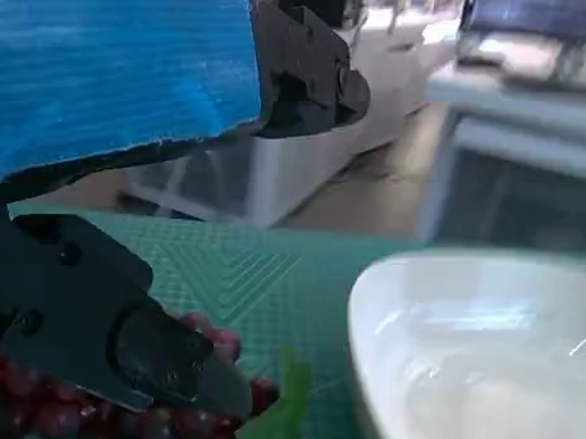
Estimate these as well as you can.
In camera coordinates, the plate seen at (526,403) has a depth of 11.8 in.
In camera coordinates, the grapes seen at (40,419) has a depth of 7.7 in.
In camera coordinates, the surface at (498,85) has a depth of 49.5 in.
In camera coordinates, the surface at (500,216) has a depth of 62.4 in.
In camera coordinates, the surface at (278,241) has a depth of 17.8 in.
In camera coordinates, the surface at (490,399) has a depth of 11.7 in.
